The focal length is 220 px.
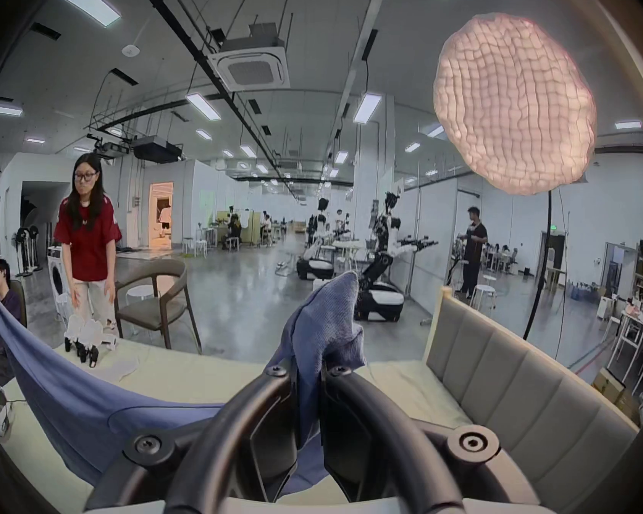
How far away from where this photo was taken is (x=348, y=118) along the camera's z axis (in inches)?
228.04

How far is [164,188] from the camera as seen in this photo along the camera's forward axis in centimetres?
577.1

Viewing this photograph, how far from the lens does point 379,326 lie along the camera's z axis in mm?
2349

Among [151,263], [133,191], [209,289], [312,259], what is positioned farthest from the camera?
[133,191]

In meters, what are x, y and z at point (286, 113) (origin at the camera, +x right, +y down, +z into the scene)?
(-1.118, -4.817, 6.208)

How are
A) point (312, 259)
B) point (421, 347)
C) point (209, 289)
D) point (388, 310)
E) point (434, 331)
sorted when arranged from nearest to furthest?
point (434, 331) → point (421, 347) → point (388, 310) → point (209, 289) → point (312, 259)

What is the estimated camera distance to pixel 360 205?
573.7 cm

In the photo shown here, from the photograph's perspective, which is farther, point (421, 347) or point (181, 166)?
point (181, 166)

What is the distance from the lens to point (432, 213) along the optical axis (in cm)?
270.0

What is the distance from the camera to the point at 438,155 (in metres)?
7.054

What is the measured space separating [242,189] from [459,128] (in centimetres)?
740.7

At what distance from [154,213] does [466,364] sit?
27.180 ft

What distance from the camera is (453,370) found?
70.9 centimetres

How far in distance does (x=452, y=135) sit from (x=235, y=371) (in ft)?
5.077

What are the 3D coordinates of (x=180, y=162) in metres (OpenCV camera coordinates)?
(-4.535, -3.105, 5.645)

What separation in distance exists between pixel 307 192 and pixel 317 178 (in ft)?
2.478

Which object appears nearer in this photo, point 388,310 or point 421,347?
point 421,347

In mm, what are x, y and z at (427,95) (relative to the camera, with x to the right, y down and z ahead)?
(2910, -4410, 4382)

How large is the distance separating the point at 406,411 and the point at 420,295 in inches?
101.61

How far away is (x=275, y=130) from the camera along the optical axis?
23.329 ft

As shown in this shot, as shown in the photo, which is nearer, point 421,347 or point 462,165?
point 421,347

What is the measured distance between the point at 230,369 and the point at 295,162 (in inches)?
314.45

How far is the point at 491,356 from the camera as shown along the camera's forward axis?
1.738ft
